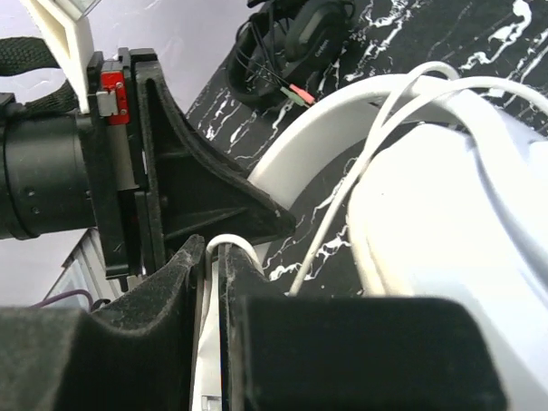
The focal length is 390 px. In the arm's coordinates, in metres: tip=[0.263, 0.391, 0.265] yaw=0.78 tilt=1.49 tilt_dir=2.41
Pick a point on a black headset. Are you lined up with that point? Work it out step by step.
Black headset: at (319, 11)
Spot straight below the gripper: (423, 352)
Gap right in the picture ~ 0.012 m (measured parallel to the ground, though from here the point appears left of the landing spot)
Gap up in the picture ~ 0.356 m
Picture right, in the arm's axes = (cos(yaw), sin(yaw)) = (cos(0.78), sin(0.78)) = (0.711, 0.703)
Picture up, in the arm's axes = (-sin(yaw), cos(yaw)) = (-0.703, 0.711)
Move = gap right * picture right + gap up * picture up = 0.012 * (0.711, 0.703) + 0.356 * (-0.703, 0.711) = (-0.242, 0.262) m
Goal = tip + move = (0.263, 0.391) + (-0.242, 0.262) = (0.021, 0.653) m
Distance to move = sqrt((-0.242)**2 + 0.262**2) = 0.357 m
Lined up (within 0.02 m)? 0.357 >= 0.02, so no
